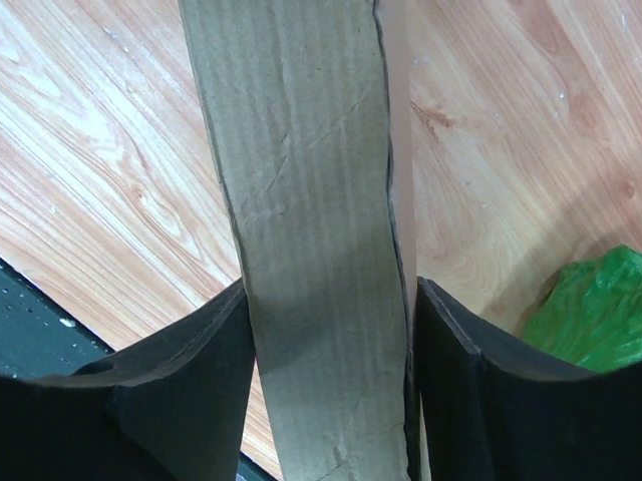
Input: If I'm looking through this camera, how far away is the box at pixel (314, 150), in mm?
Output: 110 mm from the camera.
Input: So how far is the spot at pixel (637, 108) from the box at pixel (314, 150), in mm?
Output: The distance is about 186 mm.
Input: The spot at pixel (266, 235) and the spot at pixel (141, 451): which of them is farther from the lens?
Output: The spot at pixel (266, 235) is the farther one.
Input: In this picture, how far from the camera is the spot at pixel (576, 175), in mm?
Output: It's roughly 212 mm from the lens.
